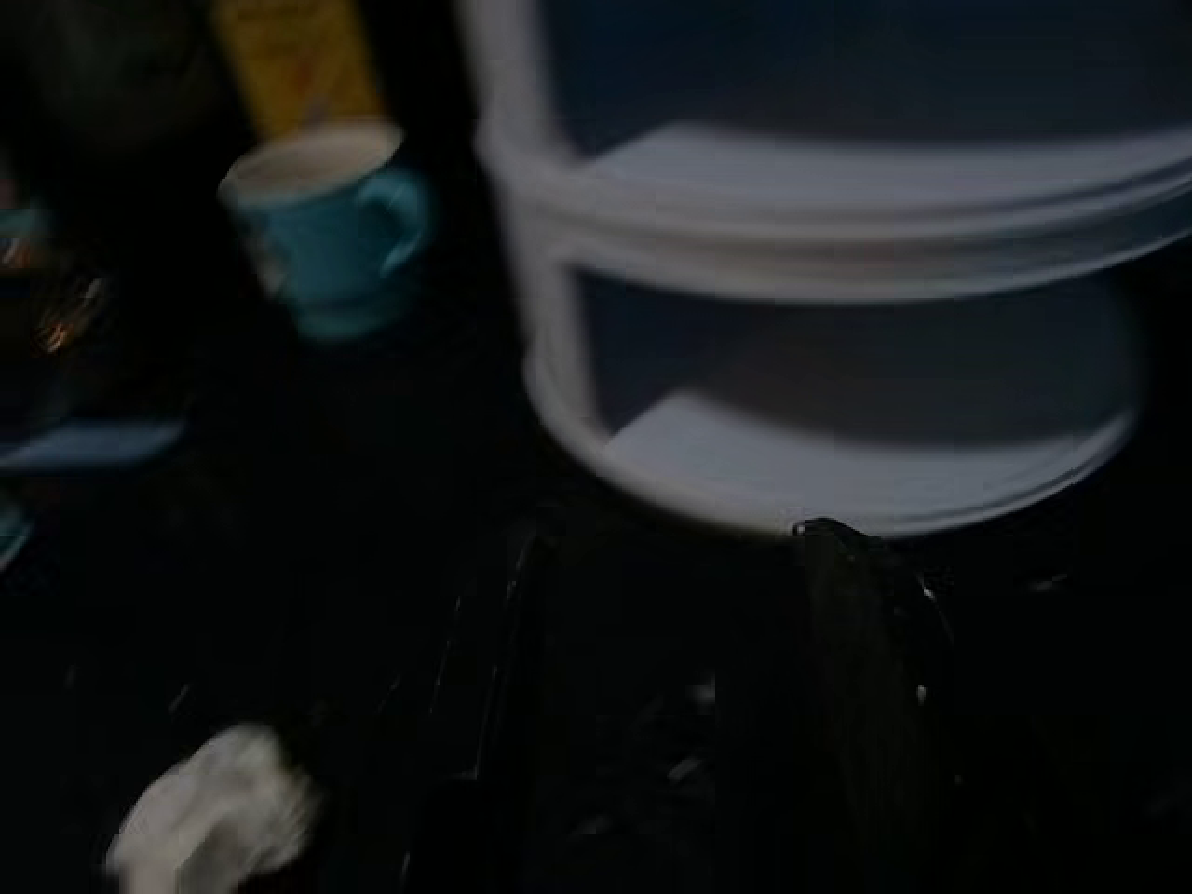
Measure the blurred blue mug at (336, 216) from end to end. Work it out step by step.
Real size ≈ 11.6 cm
Endpoints: (296, 133), (390, 325)
Apparent size = sqrt((390 - 296)^2 + (325 - 133)^2) = 214 px
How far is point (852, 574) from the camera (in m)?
0.090
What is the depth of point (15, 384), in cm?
34.5
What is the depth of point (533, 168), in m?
0.214
